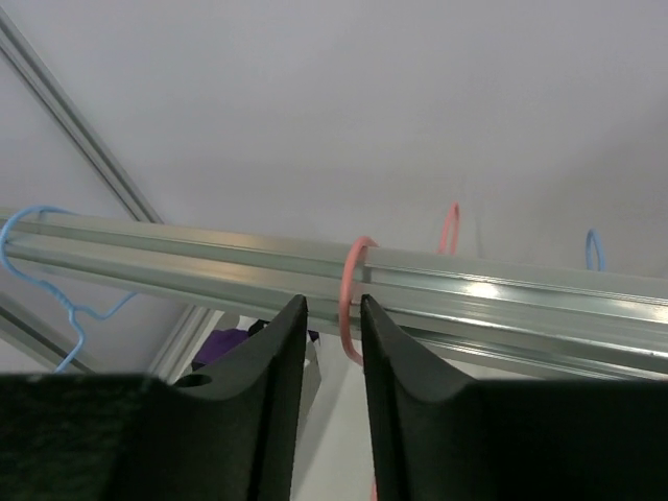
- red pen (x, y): red pen not found
